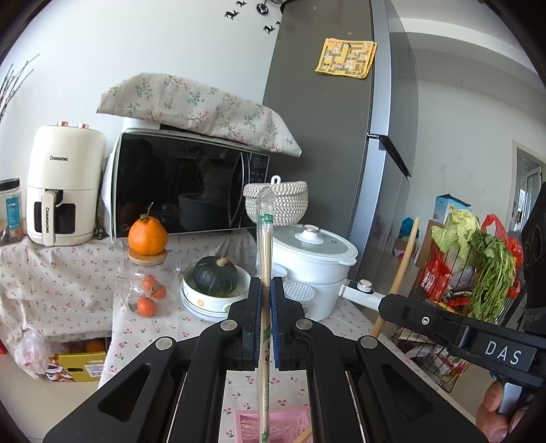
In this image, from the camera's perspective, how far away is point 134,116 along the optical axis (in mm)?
305

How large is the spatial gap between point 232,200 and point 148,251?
32.1cm

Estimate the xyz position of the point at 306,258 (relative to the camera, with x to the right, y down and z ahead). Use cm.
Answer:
(7.3, 5.3, 38.1)

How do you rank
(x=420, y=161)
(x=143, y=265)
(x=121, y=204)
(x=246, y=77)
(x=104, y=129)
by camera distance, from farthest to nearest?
(x=420, y=161), (x=246, y=77), (x=104, y=129), (x=121, y=204), (x=143, y=265)

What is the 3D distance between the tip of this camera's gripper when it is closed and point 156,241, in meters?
0.299

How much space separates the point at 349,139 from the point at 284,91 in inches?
16.49

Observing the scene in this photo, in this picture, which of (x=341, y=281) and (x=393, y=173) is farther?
(x=393, y=173)

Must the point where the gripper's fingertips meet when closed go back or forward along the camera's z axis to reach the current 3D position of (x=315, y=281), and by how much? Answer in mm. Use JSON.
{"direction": "forward", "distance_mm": 266}

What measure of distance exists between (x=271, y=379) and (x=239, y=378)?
54 mm

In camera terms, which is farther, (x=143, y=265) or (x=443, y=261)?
(x=443, y=261)

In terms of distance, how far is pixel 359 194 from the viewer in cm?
63.1

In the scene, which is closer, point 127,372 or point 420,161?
point 127,372

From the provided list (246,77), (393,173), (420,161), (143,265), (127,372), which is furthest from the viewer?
(420,161)

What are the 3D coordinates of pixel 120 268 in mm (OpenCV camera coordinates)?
(-385, 100, 449)

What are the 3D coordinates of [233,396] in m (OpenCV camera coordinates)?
(-0.050, 0.252, 0.240)

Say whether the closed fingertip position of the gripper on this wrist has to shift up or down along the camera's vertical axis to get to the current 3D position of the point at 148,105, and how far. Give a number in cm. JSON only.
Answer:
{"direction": "up", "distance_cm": 28.9}

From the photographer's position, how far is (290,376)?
0.296 meters

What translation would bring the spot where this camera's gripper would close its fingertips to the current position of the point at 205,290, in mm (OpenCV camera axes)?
(-123, 86, 265)

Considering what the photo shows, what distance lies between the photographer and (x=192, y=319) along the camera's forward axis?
390 mm

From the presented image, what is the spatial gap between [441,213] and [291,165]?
970 millimetres

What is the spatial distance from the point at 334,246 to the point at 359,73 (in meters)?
0.635

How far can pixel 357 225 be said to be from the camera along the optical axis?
2.111 ft

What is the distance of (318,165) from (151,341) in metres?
0.733

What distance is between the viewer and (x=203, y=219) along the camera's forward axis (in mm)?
569

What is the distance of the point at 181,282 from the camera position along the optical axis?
1.400 feet

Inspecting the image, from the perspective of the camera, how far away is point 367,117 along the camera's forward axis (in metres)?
0.570

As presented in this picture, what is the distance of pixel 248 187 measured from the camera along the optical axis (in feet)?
1.661
